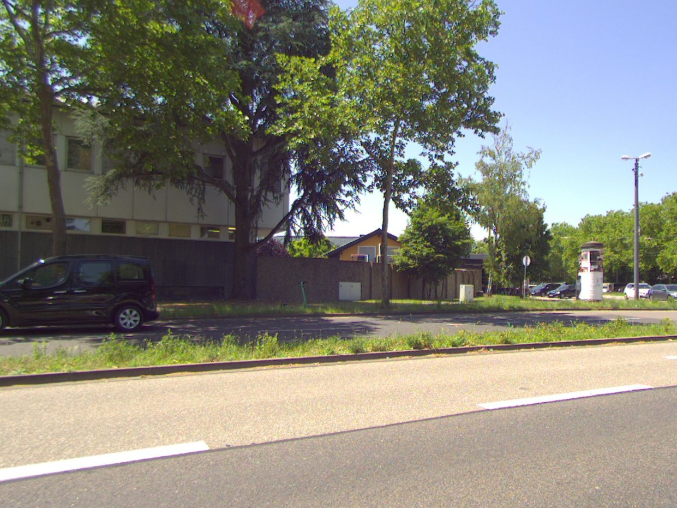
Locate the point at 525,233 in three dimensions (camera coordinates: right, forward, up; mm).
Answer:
(15677, 44203, 1672)

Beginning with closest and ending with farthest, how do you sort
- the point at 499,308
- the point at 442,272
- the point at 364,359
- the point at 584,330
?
the point at 364,359 → the point at 584,330 → the point at 499,308 → the point at 442,272

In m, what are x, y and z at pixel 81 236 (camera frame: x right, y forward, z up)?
(-11.81, 25.37, 0.75)

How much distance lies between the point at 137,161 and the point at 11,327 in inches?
478

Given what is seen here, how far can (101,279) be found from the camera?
42.0 feet

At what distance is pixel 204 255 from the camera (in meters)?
27.9

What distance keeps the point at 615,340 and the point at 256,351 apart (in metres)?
8.27

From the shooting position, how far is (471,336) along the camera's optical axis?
36.3 ft

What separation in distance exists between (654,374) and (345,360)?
471 centimetres

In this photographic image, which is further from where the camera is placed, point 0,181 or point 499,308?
point 0,181

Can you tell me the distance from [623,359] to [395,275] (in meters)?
27.1

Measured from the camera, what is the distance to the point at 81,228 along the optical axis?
83.4 ft

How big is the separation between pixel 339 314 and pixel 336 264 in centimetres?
1408

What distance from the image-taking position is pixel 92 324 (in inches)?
529

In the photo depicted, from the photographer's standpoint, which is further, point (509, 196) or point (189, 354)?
point (509, 196)

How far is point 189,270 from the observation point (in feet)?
90.2

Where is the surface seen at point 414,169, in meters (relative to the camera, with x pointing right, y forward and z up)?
(3.13, 21.85, 3.31)

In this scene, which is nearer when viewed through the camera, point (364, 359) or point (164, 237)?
point (364, 359)

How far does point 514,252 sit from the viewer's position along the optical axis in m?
45.7

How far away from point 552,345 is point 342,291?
22.4 metres

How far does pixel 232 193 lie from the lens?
25.6 m

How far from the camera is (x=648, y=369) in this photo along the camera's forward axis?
812cm

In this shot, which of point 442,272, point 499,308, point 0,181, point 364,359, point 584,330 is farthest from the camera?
point 442,272
